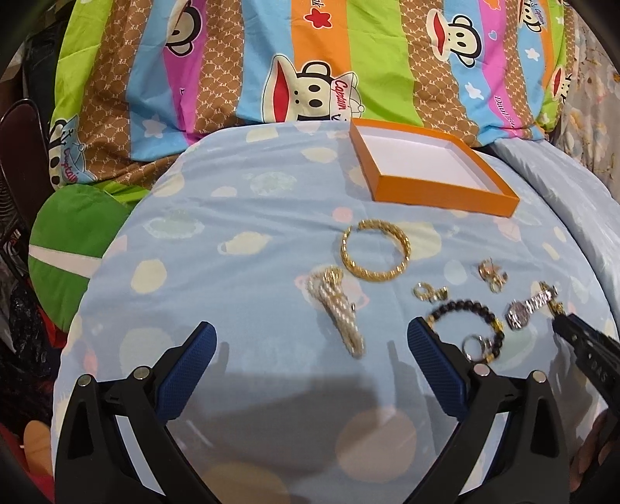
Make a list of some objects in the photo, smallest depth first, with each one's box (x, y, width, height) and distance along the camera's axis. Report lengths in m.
1. black bead bracelet: [426, 300, 79, 63], 0.123 m
2. silver ring: [461, 335, 31, 29], 0.129 m
3. gold earring: [412, 282, 36, 21], 0.164 m
4. gold earring: [478, 258, 30, 35], 0.173 m
5. gold bangle: [340, 219, 71, 63], 0.201 m
6. orange box: [350, 119, 170, 98], 0.301 m

